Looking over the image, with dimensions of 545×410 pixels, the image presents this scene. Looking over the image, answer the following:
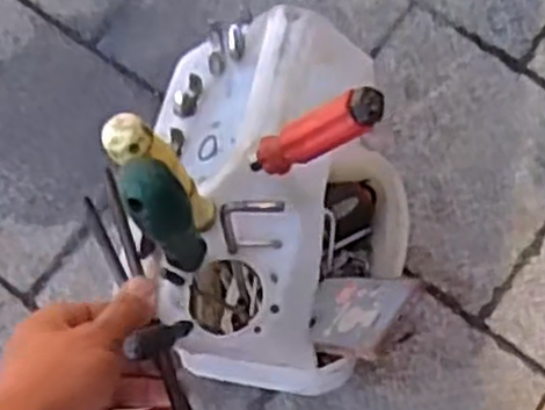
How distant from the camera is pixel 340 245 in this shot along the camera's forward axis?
856 millimetres

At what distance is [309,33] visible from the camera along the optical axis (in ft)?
1.882

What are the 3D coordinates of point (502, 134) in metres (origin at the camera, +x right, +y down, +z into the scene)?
(0.238, -0.072, 0.916)

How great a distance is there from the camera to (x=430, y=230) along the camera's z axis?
2.916 ft

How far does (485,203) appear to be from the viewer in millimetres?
893

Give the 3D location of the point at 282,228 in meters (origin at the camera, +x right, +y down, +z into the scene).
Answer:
(0.007, 0.015, 0.564)

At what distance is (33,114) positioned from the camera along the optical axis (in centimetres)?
93.9

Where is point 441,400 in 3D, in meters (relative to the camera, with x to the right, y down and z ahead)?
(0.163, 0.188, 0.838)

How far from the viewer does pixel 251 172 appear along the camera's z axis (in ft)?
1.821

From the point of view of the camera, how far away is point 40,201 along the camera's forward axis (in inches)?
35.81

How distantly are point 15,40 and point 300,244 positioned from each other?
21.09 inches

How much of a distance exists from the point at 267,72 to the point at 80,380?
22.1 cm

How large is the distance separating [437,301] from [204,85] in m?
0.359

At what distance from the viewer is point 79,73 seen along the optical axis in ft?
3.117

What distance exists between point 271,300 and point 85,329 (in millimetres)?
113

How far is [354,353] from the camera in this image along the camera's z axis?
708 mm

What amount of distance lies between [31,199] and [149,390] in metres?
0.398
